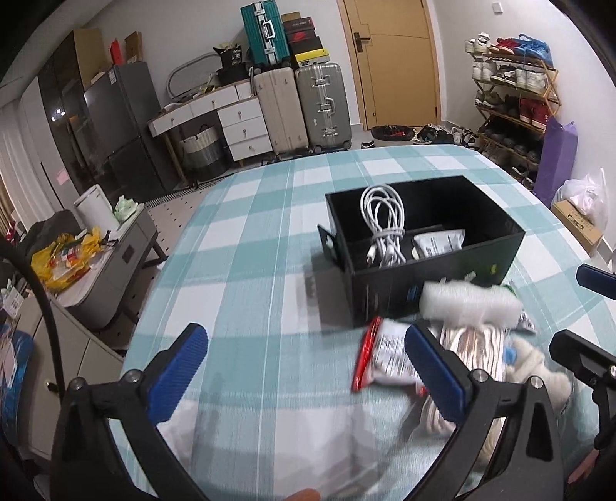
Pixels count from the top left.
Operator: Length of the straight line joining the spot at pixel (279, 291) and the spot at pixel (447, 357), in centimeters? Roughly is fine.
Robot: The distance is about 20 cm.
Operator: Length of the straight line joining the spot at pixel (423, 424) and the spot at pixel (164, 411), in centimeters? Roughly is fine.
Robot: The distance is about 17 cm.
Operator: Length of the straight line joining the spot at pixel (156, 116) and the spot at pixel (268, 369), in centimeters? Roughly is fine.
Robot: The distance is about 233 cm.
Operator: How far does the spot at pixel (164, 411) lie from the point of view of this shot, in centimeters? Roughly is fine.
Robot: It's roughly 6 cm from the lens.
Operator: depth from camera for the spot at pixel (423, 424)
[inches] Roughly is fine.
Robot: Around 5 in.
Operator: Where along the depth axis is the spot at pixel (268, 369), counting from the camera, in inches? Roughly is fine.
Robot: Somewhere near 8 in.
